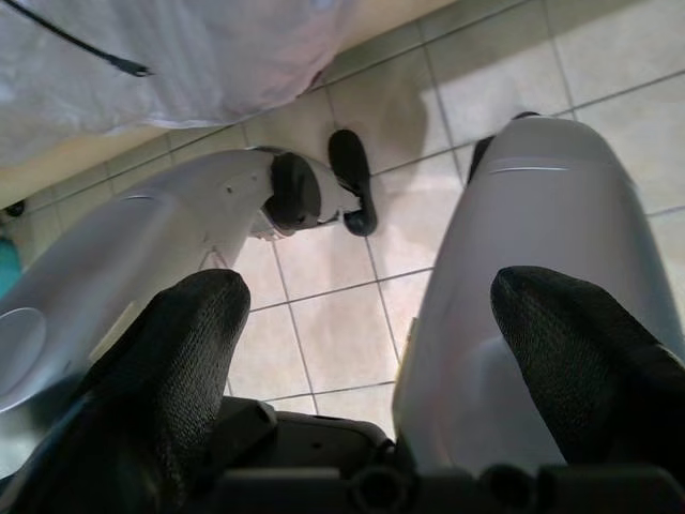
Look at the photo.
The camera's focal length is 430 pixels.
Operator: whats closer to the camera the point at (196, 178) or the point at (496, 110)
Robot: point at (196, 178)
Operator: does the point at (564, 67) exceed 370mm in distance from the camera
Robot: yep
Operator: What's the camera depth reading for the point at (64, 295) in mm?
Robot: 204
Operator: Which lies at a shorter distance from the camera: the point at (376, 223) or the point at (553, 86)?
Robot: point at (553, 86)
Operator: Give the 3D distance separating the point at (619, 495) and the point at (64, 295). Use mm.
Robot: 225
